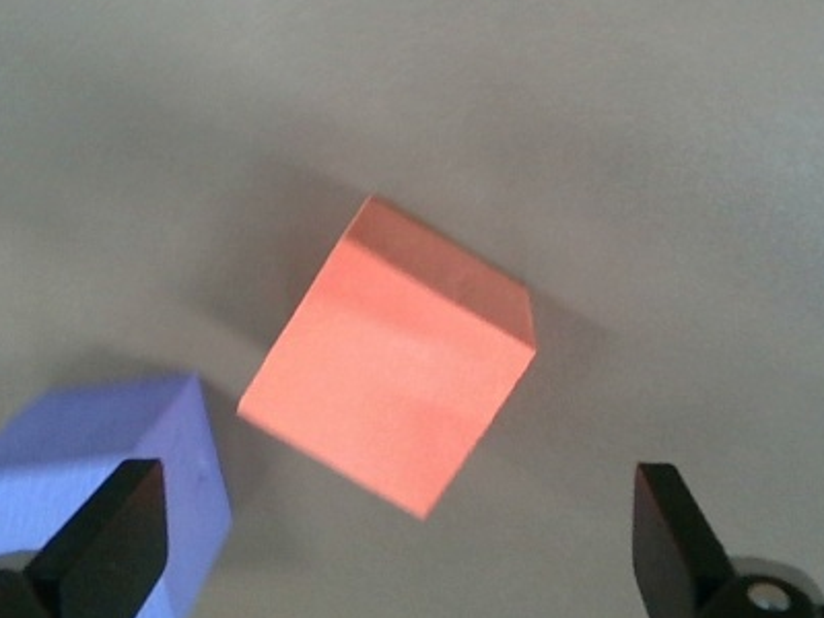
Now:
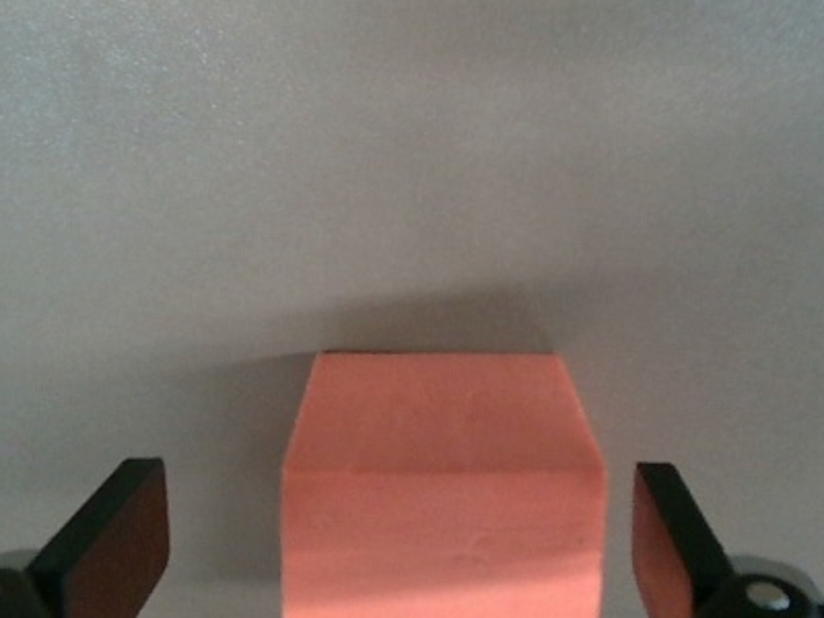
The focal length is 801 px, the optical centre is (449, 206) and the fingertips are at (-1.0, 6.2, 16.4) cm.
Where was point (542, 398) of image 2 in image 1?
[509, 300]
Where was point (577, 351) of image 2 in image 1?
[539, 294]
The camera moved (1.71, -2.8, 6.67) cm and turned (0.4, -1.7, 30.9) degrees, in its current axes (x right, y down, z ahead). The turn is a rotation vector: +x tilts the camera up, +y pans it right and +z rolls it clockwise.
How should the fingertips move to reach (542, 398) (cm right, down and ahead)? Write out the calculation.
In image 1: (509, 300)
Lens distortion: small
Corrected for the turn = (509, 300) rotated by (-0.4, 1.7, -30.9) degrees = (573, 255)
Parallax in y = 255 - 398 = -143 px
Pixels from centre = 255 - 206 = 49 px
Depth = (focal length * move down - pixels from centre * move ahead) / parallax = (801 * (-2.8) - 49 * 6.67) / (-143) = (-2242.8 - 326.83) / (-143) = -2569.63 / (-143) = 18.0 cm
Right of the camera = (x - centre x) * depth / focal length = (542 - 449) * 18.0 / 801 = 2.1 cm
Down from the camera = (y - centre y) * depth / focal length = (398 - 206) * 18.0 / 801 = 4.3 cm
Offset = (right, down, depth) - fingertips = (2.1, 4.3, 18.0) - (-1.0, 6.2, 16.4) = (3.1, -1.9, 1.6) cm
Is that point where the fingertips would close? no
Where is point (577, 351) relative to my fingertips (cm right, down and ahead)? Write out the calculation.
In image 1: (539, 294)
Lens distortion: small
Corrected for the turn = (539, 294) rotated by (-0.4, 1.7, -30.9) degrees = (596, 235)
Parallax in y = 235 - 351 = -116 px
Pixels from centre = 235 - 206 = 29 px
Depth = (focal length * move down - pixels from centre * move ahead) / parallax = (801 * (-2.8) - 29 * 6.67) / (-116) = (-2242.8 - 193.43) / (-116) = -2436.23 / (-116) = 21.0 cm
Right of the camera = (x - centre x) * depth / focal length = (577 - 449) * 21.0 / 801 = 3.4 cm
Down from the camera = (y - centre y) * depth / focal length = (351 - 206) * 21.0 / 801 = 3.8 cm
Offset = (right, down, depth) - fingertips = (3.4, 3.8, 21.0) - (-1.0, 6.2, 16.4) = (4.4, -2.4, 4.6) cm
Is that point where the fingertips would close? no
